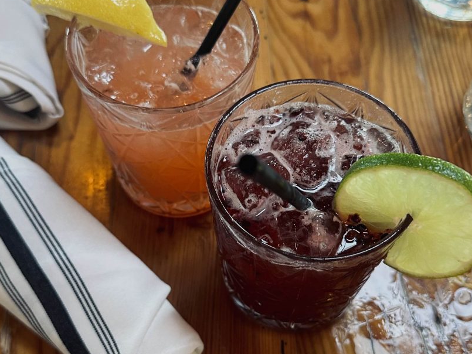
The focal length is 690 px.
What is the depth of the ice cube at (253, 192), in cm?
27.6
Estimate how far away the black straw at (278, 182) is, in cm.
22.1
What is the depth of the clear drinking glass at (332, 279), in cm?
28.1
